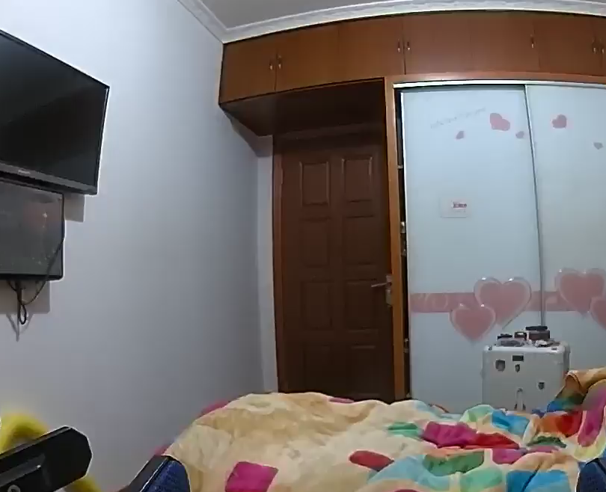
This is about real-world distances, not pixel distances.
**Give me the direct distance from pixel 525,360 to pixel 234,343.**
171 centimetres.

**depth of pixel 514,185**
215 centimetres.

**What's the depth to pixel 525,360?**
169 centimetres.

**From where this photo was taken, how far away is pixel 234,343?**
276 centimetres.

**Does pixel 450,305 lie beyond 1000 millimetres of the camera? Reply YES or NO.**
YES.

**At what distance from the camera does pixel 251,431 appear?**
92 centimetres.

